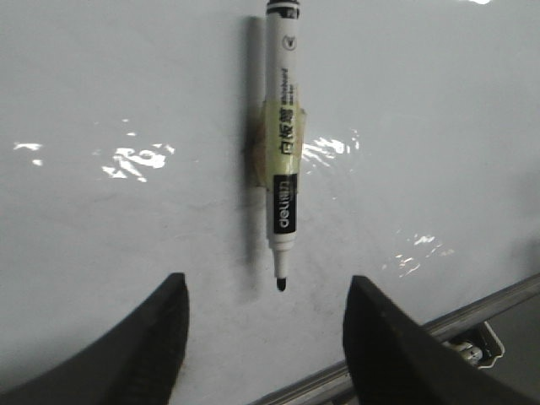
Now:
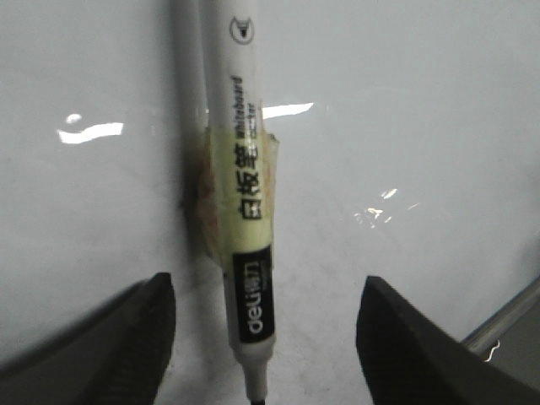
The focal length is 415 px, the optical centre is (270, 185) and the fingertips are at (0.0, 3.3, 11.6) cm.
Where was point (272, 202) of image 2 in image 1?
[299, 149]
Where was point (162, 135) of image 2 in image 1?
[236, 105]
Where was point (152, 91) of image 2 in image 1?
[232, 78]
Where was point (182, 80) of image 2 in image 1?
[250, 72]
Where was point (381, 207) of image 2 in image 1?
[381, 183]
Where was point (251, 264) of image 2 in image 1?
[284, 182]
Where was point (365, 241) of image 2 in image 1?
[366, 206]
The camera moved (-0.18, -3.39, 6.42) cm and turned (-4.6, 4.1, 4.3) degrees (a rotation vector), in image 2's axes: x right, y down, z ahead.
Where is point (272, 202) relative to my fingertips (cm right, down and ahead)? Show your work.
Match in image 1: (299, 149)
Lens distortion: small
Without the rotation = (299, 149) rotated by (4.6, -4.1, -4.3) degrees = (265, 114)
Parallax in y = 114 - 202 = -88 px
Pixels from centre = 114 - 185 = -71 px
Depth = (focal length * move down - pixels from centre * move ahead) / parallax = (415 * (-3.39) - (-71) * 6.42) / (-88) = (-1406.85 - (-455.82)) / (-88) = -951.03 / (-88) = 10.8 cm
Right of the camera = (x - centre x) * depth / focal length = (272 - 270) * 10.8 / 415 = 0.1 cm
Down from the camera = (y - centre y) * depth / focal length = (202 - 185) * 10.8 / 415 = 0.4 cm
Offset = (right, down, depth) - fingertips = (0.1, 0.4, 10.8) - (0.0, 3.3, 11.6) = (0.1, -2.9, -0.8) cm
Between the fingers? no
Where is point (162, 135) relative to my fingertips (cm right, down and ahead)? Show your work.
Match in image 1: (236, 105)
Lens distortion: small
Without the rotation = (236, 105) rotated by (4.6, -4.1, -4.3) degrees = (198, 73)
Parallax in y = 73 - 135 = -62 px
Pixels from centre = 73 - 185 = -112 px
Depth = (focal length * move down - pixels from centre * move ahead) / parallax = (415 * (-3.39) - (-112) * 6.42) / (-62) = (-1406.85 - (-719.04)) / (-62) = -687.81 / (-62) = 11.1 cm
Right of the camera = (x - centre x) * depth / focal length = (162 - 270) * 11.1 / 415 = -2.9 cm
Down from the camera = (y - centre y) * depth / focal length = (135 - 185) * 11.1 / 415 = -1.3 cm
Offset = (right, down, depth) - fingertips = (-2.9, -1.3, 11.1) - (0.0, 3.3, 11.6) = (-2.9, -4.6, -0.5) cm
Between the fingers? no
